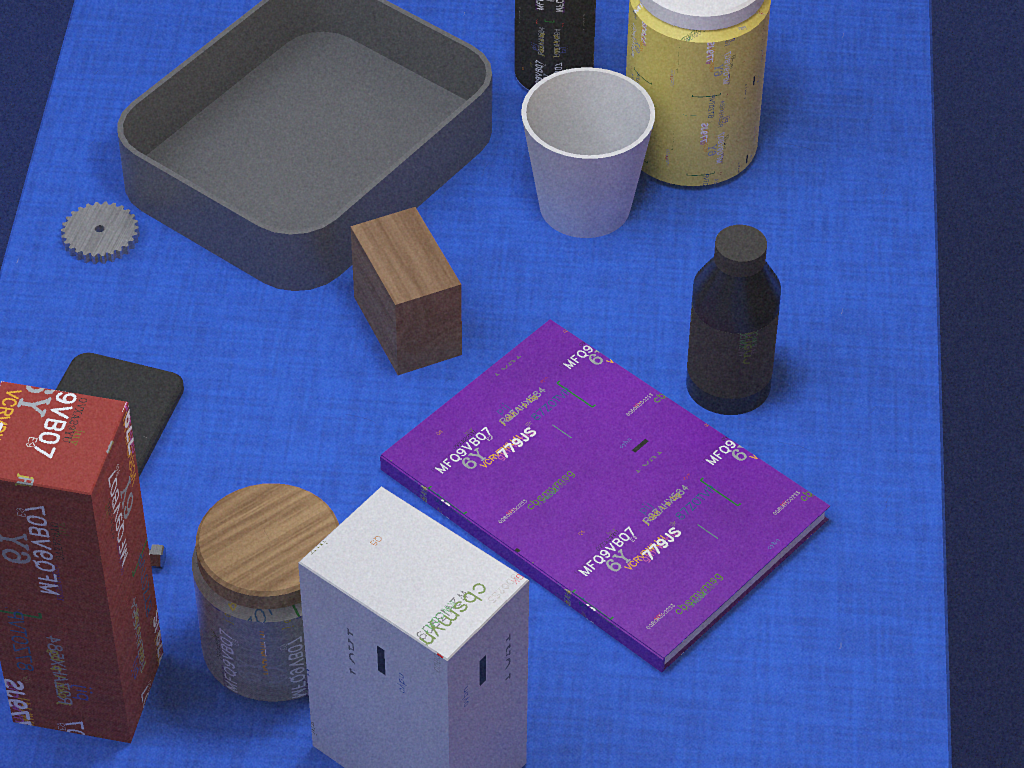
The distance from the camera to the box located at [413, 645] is 4.7 feet.
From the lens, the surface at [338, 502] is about 5.6 feet away.
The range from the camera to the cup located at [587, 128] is 6.1 feet.
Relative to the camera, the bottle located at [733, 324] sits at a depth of 5.5 feet.
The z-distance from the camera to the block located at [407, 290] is 5.7 feet.
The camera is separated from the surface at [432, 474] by 5.6 feet.
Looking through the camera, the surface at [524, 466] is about 5.6 feet away.
